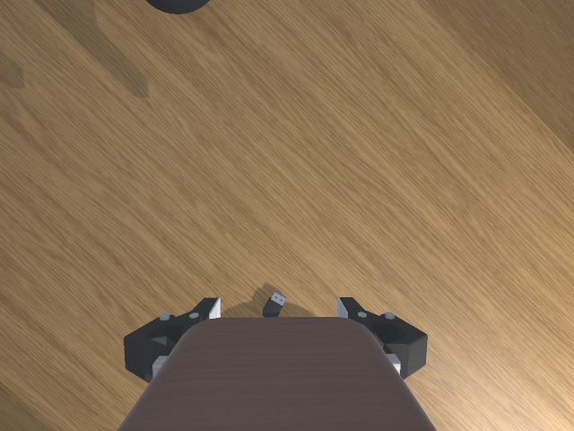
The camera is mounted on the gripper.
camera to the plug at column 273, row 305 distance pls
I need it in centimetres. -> 23.1 centimetres
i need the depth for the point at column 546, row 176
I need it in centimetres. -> 23.0 centimetres
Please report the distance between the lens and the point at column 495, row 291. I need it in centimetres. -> 23.7 centimetres
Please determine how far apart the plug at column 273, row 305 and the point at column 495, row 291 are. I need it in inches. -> 9.2 inches
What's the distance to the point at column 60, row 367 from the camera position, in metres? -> 0.243 metres
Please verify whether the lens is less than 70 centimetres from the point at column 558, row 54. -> no
